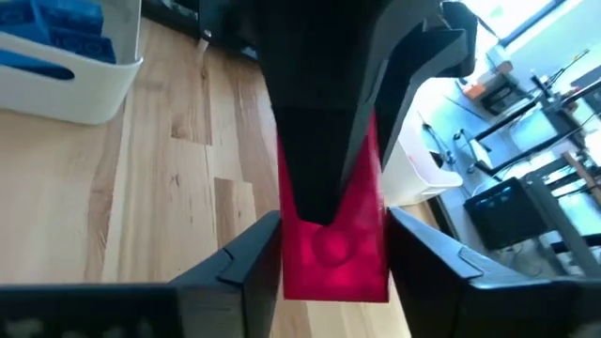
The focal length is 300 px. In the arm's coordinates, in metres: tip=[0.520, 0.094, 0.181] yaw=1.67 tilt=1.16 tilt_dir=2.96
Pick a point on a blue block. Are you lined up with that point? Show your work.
Blue block: pixel (92, 46)
Spot straight below the gripper: (336, 221)
Gap right in the image ≈ -0.155 m
Gap up in the image ≈ 0.204 m
Image right, in the arm's axes = (cos(yaw), sin(yaw)) = (cos(1.67), sin(1.67)) = (-0.099, 0.995)
Image up, in the arm's axes = (-sin(yaw), cos(yaw)) = (-0.995, -0.099)
Move = gap right · image right + gap up · image up = -0.155 · (-0.099, 0.995) + 0.204 · (-0.995, -0.099) = (-0.188, -0.174) m
Target = tip + move = (0.520, 0.094) + (-0.188, -0.174) = (0.332, -0.080) m
Length of the move = √((-0.188)² + (-0.174)²) = 0.256 m
Lined up (within 0.02 m)? 0.256 ≥ 0.02, so no
